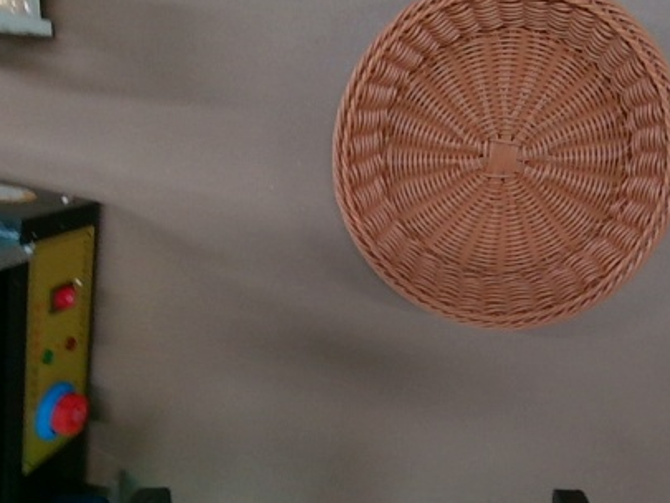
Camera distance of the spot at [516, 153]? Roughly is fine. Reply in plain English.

56 cm.

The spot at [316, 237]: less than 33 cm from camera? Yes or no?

no

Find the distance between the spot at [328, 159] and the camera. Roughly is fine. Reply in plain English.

Approximately 62 cm.

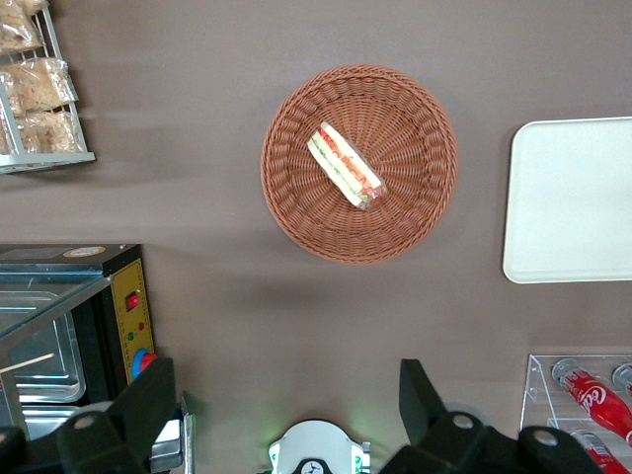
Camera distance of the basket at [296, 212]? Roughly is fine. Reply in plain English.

63 cm.

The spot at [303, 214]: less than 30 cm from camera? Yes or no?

no

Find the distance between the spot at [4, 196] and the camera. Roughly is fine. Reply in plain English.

Approximately 67 cm.

